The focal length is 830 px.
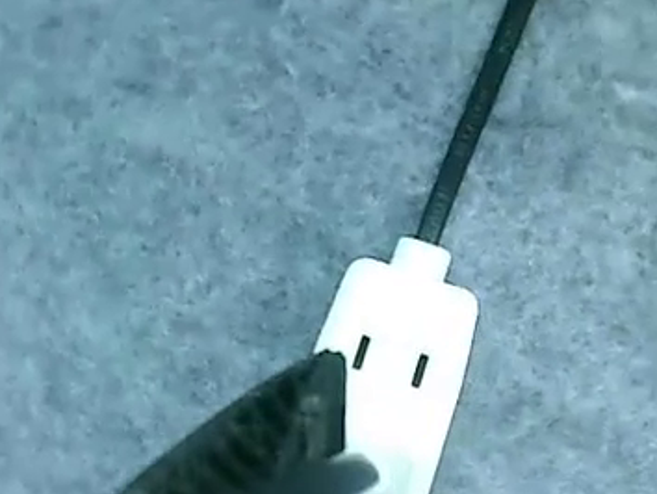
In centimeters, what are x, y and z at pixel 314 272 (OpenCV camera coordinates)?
(-0.3, 0.5, 18.4)

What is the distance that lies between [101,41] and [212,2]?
0.087 feet

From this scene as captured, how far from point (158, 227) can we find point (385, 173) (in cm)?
5.2

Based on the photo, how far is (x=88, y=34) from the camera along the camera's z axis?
19.0 cm

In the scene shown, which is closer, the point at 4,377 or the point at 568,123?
the point at 568,123

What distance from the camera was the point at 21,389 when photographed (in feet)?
0.660

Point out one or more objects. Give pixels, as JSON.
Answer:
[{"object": "black cord", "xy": [515, 23]}]

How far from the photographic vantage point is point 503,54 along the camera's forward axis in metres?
0.169

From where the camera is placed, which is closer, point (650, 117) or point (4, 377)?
point (650, 117)

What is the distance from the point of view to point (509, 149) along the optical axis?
17.3cm

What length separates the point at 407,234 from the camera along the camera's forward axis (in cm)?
17.9

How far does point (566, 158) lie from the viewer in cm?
17.0

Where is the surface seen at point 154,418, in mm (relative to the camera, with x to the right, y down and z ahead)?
(-39, 39, 195)

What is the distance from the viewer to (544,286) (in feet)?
0.569

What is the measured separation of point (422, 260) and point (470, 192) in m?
0.020

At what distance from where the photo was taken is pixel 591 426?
17.4 cm
